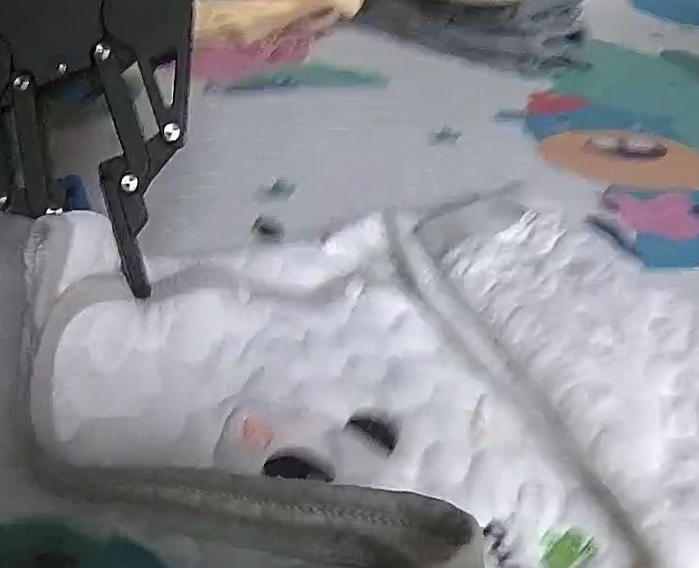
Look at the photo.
the surface at x=221, y=409 depth estimate = 30.4 centimetres
the surface at x=141, y=349 compared to the surface at x=426, y=137, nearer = The surface at x=141, y=349
the surface at x=50, y=360 distance from lens = 30.2 centimetres
the surface at x=692, y=455/the surface at x=367, y=539 closer to camera = The surface at x=367, y=539
dist the surface at x=141, y=349 to the surface at x=367, y=539 = 19.8 centimetres
the surface at x=530, y=264 range from camera = 35.5 centimetres
d(the surface at x=426, y=137, the surface at x=50, y=360) = 35.5 centimetres
spatial distance the surface at x=221, y=409 to the surface at x=692, y=455 = 20.5 centimetres
